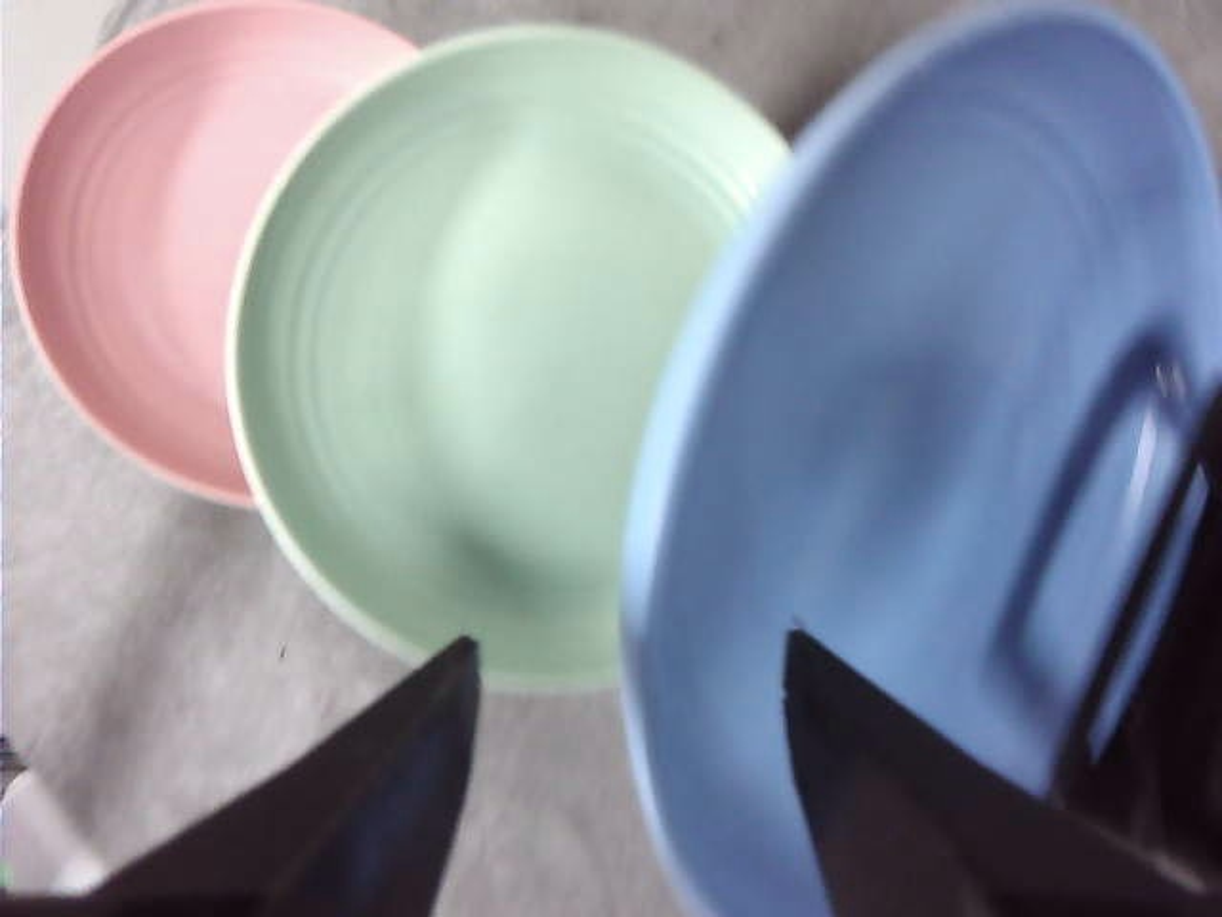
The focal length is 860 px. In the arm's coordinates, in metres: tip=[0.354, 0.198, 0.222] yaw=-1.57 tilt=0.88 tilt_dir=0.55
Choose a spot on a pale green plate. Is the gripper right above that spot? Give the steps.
Pale green plate: pixel (482, 253)
Going straight down, the gripper lands at: (634, 662)
Offset right in the picture ~ -0.105 m
Offset up in the picture ~ 0.146 m
Picture right, in the arm's axes = (cos(yaw), sin(yaw)) = (cos(-1.57), sin(-1.57)) = (0.001, -1.000)
Picture up, in the arm's axes = (-sin(yaw), cos(yaw)) = (1.000, 0.001)
Move = offset right * picture right + offset up * picture up = -0.105 * (0.001, -1.000) + 0.146 * (1.000, 0.001) = (0.146, 0.105) m
Goal = tip + move = (0.354, 0.198) + (0.146, 0.105) = (0.500, 0.303) m
Distance to move = sqrt(0.146**2 + 0.105**2) = 0.180 m
Lined up (within 0.02 m)? 0.180 >= 0.02, so no
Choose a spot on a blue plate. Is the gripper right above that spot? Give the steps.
Blue plate: pixel (948, 358)
Going straight down, the gripper lands at: (634, 662)
Offset right in the picture ~ 0.035 m
Offset up in the picture ~ 0.072 m
Picture right, in the arm's axes = (cos(yaw), sin(yaw)) = (cos(-1.57), sin(-1.57)) = (0.001, -1.000)
Picture up, in the arm's axes = (-sin(yaw), cos(yaw)) = (1.000, 0.001)
Move = offset right * picture right + offset up * picture up = 0.035 * (0.001, -1.000) + 0.072 * (1.000, 0.001) = (0.072, -0.035) m
Goal = tip + move = (0.354, 0.198) + (0.072, -0.035) = (0.426, 0.163) m
Distance to move = sqrt(0.072**2 + (-0.035)**2) = 0.080 m
Lined up (within 0.02 m)? 0.080 >= 0.02, so no
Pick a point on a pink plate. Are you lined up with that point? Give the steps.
Pink plate: pixel (159, 153)
Going straight down, the gripper lands at: (634, 662)
Offset right in the picture ~ -0.257 m
Offset up in the picture ~ 0.225 m
Picture right, in the arm's axes = (cos(yaw), sin(yaw)) = (cos(-1.57), sin(-1.57)) = (0.001, -1.000)
Picture up, in the arm's axes = (-sin(yaw), cos(yaw)) = (1.000, 0.001)
Move = offset right * picture right + offset up * picture up = -0.257 * (0.001, -1.000) + 0.225 * (1.000, 0.001) = (0.225, 0.257) m
Goal = tip + move = (0.354, 0.198) + (0.225, 0.257) = (0.579, 0.455) m
Distance to move = sqrt(0.225**2 + 0.257**2) = 0.342 m
Lined up (within 0.02 m)? 0.342 >= 0.02, so no
